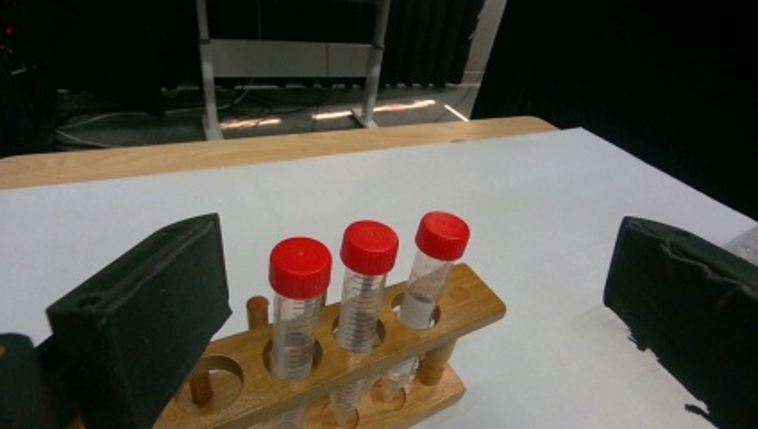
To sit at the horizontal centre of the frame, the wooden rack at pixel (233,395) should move right.
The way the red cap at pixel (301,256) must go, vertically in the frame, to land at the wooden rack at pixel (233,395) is down.
